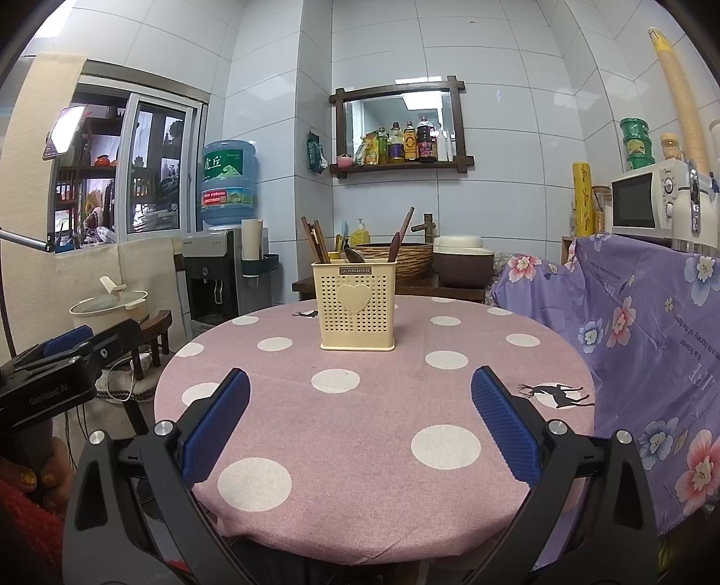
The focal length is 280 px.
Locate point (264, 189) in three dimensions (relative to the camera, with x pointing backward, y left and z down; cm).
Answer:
(-120.3, 45.8, -48.3)

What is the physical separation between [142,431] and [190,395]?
2.035ft

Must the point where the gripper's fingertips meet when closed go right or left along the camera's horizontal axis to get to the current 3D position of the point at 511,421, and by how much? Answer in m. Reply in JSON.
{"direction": "right", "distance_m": 0.049}

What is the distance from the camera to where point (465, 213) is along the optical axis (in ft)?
4.315

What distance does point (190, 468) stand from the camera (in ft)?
0.184

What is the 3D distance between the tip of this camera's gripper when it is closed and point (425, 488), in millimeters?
153

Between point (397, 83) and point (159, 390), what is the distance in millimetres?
1707

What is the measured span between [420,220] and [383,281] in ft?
3.443

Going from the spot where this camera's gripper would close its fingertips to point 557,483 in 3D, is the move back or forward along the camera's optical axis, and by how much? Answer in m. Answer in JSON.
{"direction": "back", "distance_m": 0.087}

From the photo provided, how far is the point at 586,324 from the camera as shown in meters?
0.778

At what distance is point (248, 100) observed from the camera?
1.134 meters

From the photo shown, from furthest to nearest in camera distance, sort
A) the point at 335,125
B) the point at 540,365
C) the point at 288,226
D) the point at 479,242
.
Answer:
the point at 335,125 → the point at 288,226 → the point at 479,242 → the point at 540,365

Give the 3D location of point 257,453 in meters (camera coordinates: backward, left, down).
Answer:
(-0.229, 0.104, 0.164)

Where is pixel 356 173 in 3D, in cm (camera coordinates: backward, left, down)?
(-143.2, 2.1, -64.8)

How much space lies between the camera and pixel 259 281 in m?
1.204

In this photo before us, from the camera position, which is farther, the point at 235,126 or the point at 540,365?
the point at 235,126

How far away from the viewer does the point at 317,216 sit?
1.370 metres

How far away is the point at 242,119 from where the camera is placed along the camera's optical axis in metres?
1.167

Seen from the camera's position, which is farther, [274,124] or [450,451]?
[274,124]

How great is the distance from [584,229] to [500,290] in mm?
596

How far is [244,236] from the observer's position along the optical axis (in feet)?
3.369

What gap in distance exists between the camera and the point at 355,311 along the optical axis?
1.530ft

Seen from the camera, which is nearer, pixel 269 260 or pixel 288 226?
pixel 269 260

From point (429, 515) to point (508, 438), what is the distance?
0.485 feet

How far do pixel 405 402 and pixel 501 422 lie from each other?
25.7 centimetres

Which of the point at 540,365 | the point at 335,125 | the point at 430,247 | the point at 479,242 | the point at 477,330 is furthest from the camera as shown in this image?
the point at 335,125

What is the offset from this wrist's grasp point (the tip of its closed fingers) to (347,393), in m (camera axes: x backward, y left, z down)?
(-0.219, 0.019, 0.099)
